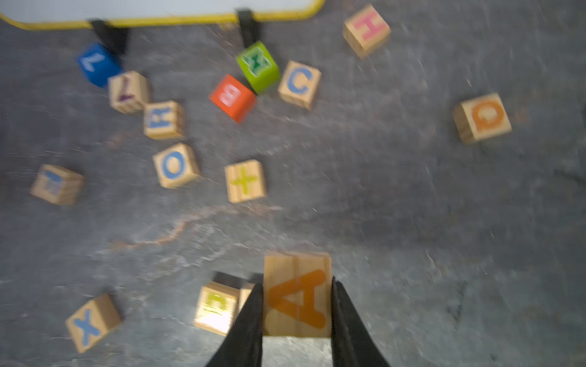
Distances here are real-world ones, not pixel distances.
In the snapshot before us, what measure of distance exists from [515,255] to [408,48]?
7.44 inches

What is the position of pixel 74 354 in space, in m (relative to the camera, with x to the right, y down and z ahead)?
(-0.200, 0.149, 0.188)

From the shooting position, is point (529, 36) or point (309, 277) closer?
point (309, 277)

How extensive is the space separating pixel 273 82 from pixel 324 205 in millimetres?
123

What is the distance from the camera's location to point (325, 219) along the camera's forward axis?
0.18 metres

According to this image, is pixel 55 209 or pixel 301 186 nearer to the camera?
pixel 301 186

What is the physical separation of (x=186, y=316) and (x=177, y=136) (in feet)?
0.51

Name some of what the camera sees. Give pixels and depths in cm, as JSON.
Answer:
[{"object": "block", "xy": [298, 295], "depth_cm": 8.2}]

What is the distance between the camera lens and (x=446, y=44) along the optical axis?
0.19 metres

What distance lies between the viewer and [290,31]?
0.21 meters

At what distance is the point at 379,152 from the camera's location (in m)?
0.19

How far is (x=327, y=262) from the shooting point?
0.09 m

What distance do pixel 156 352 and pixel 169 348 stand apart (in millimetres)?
12

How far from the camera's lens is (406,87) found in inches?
7.57

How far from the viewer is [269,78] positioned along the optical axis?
0.20 m

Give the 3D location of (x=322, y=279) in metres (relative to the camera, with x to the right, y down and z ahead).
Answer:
(0.012, 0.038, 0.084)

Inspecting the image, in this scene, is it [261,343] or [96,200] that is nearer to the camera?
[261,343]

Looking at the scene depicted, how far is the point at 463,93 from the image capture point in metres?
0.19
